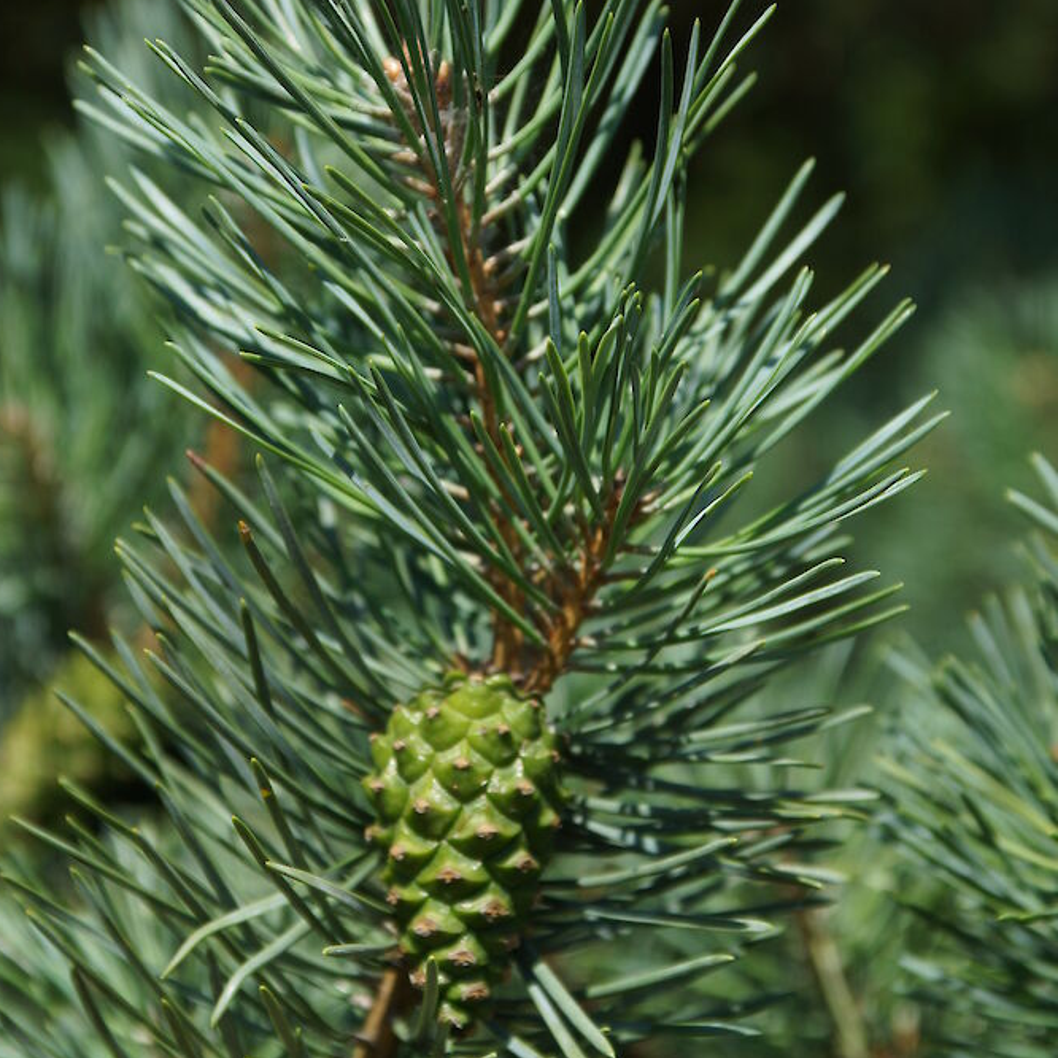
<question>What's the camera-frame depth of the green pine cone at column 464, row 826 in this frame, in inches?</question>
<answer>Maybe 11.1in.</answer>
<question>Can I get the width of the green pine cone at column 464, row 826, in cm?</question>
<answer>Just about 2.1cm.</answer>
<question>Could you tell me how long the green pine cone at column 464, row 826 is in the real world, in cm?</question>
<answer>Maybe 4.0cm.</answer>
